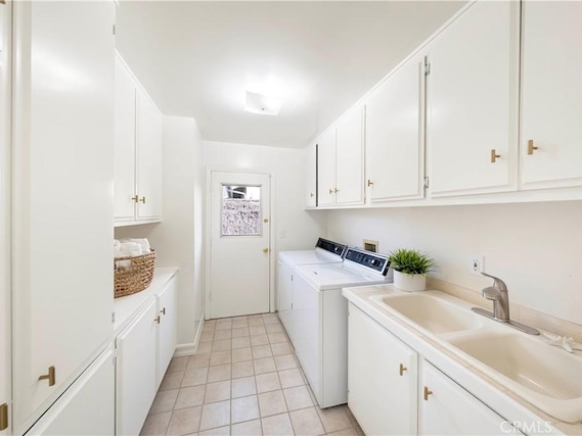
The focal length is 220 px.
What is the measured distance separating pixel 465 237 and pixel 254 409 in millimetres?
1838

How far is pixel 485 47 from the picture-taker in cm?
94

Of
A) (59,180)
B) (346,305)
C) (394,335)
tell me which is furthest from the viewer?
(346,305)

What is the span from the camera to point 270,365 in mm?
2049

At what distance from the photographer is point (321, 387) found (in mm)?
1563

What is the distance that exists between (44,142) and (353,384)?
1915 millimetres

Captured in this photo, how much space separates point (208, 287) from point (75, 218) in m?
2.35

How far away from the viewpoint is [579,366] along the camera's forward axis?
83cm

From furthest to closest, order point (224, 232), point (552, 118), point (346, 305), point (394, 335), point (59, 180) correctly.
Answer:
point (224, 232) > point (346, 305) > point (394, 335) > point (552, 118) > point (59, 180)

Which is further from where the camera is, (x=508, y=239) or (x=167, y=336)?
(x=167, y=336)

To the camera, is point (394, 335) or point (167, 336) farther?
point (167, 336)

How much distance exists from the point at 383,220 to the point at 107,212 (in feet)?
6.57

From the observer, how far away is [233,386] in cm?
179

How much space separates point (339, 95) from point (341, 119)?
1.12 feet

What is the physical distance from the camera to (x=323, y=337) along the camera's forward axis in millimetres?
1559

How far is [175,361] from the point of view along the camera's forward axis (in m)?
2.06

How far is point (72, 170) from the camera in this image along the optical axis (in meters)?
0.68

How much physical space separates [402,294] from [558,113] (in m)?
1.09

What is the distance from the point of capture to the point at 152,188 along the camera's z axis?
1835mm

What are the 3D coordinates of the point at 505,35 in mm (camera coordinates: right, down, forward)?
(811, -695, 880)

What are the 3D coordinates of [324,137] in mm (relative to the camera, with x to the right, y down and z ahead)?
(354, -874, 2415)

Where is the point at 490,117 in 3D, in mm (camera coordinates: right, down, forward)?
(799, -404, 932)

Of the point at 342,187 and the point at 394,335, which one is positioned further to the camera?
the point at 342,187
